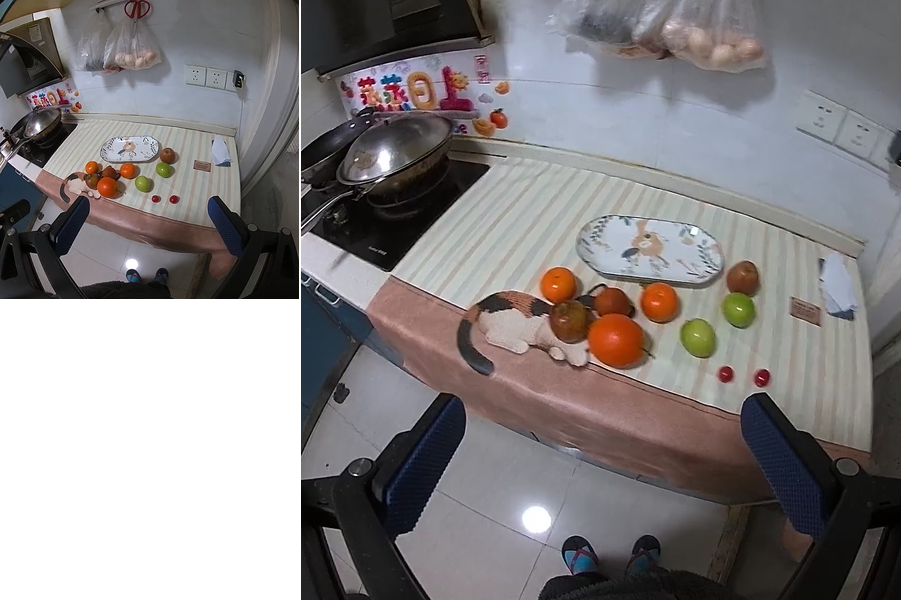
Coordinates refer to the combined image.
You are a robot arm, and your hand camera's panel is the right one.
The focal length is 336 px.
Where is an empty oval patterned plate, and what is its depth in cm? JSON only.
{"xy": [650, 253], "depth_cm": 64.0}
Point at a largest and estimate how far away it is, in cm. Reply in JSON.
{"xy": [617, 340], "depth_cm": 46.7}
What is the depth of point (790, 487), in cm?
7.3
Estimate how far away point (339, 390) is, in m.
1.187
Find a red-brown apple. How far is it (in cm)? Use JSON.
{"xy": [744, 277], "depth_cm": 55.2}
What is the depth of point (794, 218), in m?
0.681
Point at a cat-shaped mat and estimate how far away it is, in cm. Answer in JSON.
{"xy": [511, 323], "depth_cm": 54.9}
